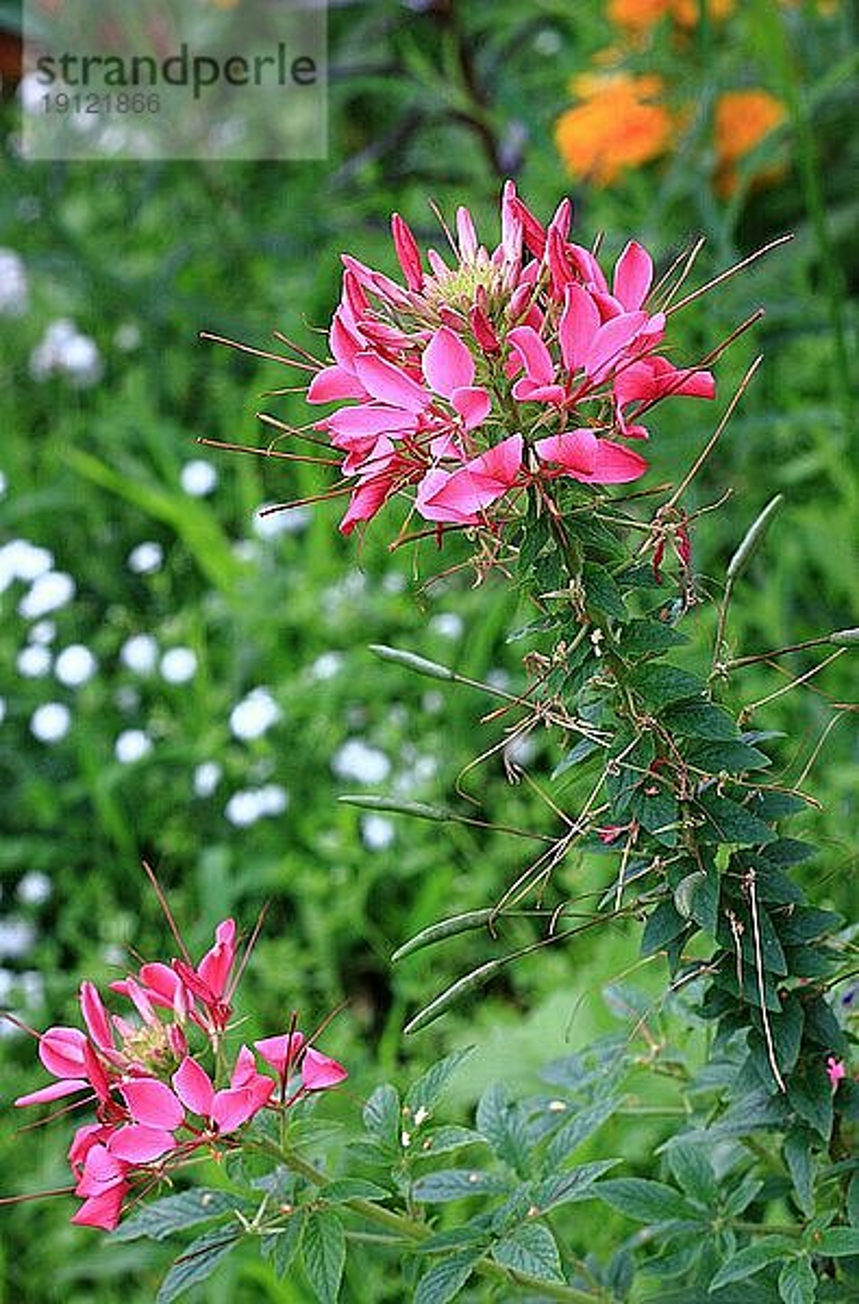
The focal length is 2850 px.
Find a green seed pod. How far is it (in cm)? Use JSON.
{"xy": [396, 807], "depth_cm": 91.6}
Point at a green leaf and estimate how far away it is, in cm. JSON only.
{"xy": [177, 1213], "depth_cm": 91.1}
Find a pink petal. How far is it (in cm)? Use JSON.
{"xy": [577, 327], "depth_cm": 81.6}
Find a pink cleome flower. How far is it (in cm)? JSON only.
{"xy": [494, 370], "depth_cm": 83.2}
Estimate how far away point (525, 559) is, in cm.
84.9
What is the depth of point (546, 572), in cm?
85.3
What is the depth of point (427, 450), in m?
0.838
